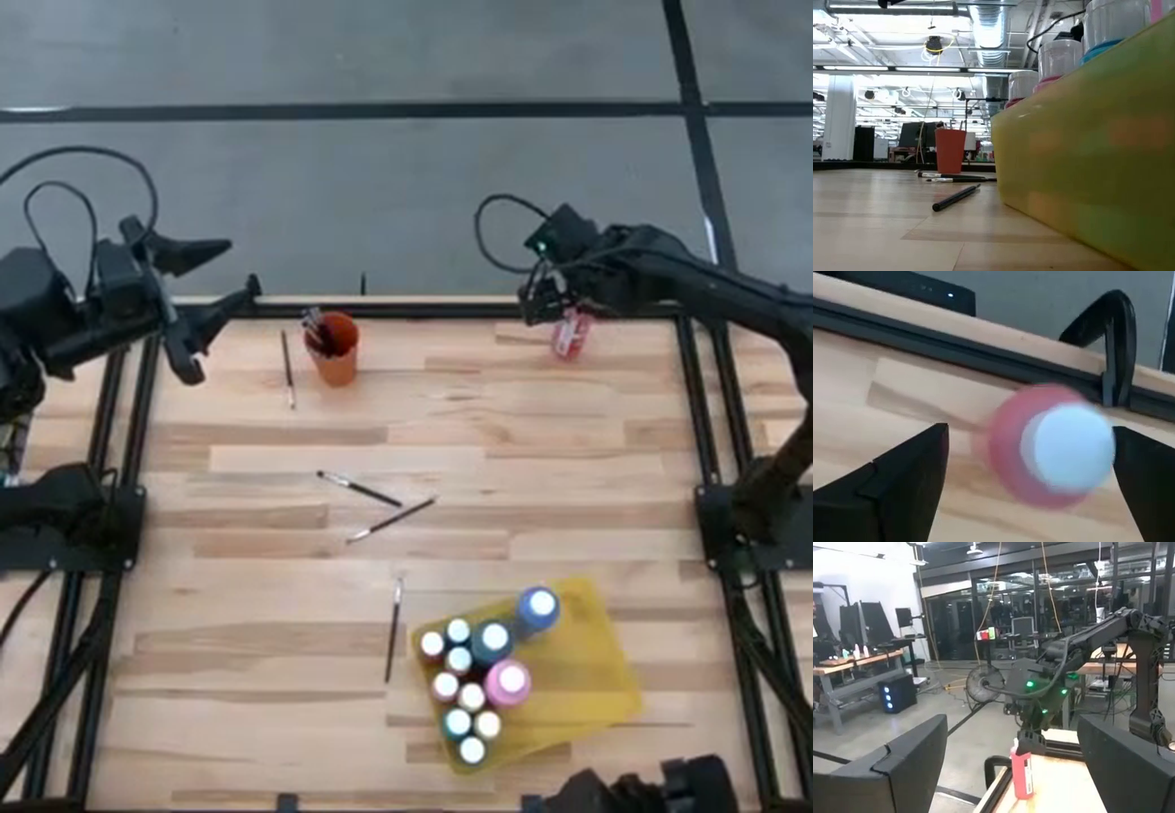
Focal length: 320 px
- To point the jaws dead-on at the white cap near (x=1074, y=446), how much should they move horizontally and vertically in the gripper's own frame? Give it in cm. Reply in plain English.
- You'd go 1.4 cm to the right and 0.2 cm down.
